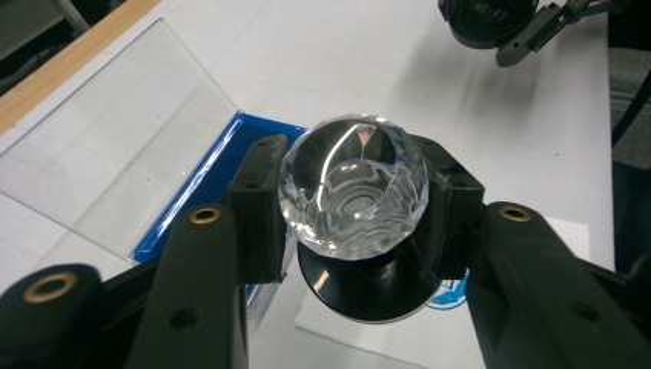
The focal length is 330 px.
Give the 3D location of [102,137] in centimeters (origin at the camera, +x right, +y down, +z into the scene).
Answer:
(-13.6, -2.9, 20.2)

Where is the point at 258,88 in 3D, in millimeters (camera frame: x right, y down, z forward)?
(-62, -89, 308)

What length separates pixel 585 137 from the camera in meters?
0.24

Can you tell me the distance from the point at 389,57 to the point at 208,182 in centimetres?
19.9

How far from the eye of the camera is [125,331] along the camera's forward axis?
6.5 centimetres

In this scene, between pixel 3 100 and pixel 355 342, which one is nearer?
pixel 355 342

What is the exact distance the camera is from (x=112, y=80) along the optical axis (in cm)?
19.8

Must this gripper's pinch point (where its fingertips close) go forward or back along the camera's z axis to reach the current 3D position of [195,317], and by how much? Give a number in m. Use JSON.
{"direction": "back", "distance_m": 0.054}

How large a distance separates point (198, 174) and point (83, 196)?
0.07m

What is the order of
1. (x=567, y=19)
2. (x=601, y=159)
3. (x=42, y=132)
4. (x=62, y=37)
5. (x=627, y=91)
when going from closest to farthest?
(x=42, y=132) < (x=567, y=19) < (x=601, y=159) < (x=627, y=91) < (x=62, y=37)

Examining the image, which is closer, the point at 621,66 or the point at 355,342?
the point at 355,342

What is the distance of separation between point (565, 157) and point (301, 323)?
0.21 m

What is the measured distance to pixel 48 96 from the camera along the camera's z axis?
0.34m

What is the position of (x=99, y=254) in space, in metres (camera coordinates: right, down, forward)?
(-0.158, 0.048, 0.230)

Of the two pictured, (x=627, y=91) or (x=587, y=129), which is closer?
(x=587, y=129)

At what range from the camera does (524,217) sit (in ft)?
0.25

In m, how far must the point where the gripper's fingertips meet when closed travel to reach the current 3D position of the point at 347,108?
0.18

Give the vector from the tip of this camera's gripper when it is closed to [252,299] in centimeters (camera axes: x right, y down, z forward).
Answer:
(-4.7, 7.0, 8.3)

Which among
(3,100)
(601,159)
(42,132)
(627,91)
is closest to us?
(42,132)

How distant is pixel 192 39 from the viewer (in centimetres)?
37.0

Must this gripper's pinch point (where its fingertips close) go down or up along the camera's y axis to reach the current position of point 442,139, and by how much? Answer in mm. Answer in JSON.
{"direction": "up", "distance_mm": 30}

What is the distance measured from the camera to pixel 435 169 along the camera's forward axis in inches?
3.52

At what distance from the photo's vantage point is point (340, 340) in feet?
0.59

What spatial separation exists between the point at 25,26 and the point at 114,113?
64.71 inches

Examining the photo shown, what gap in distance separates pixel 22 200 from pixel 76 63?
1.013ft

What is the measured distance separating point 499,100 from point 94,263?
12.69 inches

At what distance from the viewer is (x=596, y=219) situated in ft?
0.66
